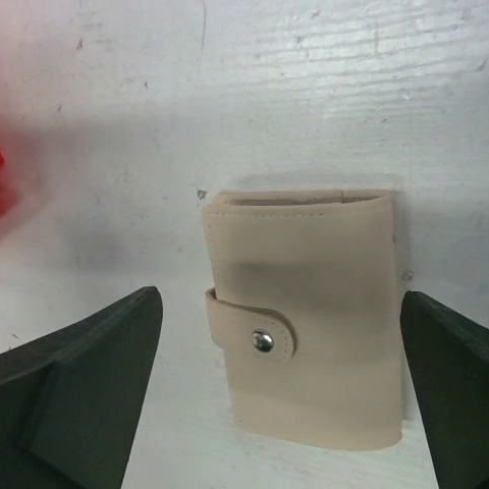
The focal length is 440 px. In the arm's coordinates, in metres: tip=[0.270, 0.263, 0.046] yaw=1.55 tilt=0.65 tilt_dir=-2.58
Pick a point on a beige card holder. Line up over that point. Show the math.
Beige card holder: pixel (303, 295)
Where the gripper would land: (297, 280)
Offset right in the picture ≈ 0.002 m
Offset up in the picture ≈ -0.007 m
Picture right, in the arm's axes = (cos(yaw), sin(yaw)) = (cos(1.55), sin(1.55)) = (0.021, 1.000)
Picture up, in the arm's axes = (-sin(yaw), cos(yaw)) = (-1.000, 0.021)
Move = offset right · picture right + offset up · picture up = 0.002 · (0.021, 1.000) + (-0.007) · (-1.000, 0.021) = (0.007, 0.002) m
New position = tip + move = (0.270, 0.263) + (0.007, 0.002) = (0.277, 0.265) m
Distance to move = √(0.007² + 0.002²) = 0.007 m
Lined up already (within 0.02 m)? 0.007 < 0.02, so yes
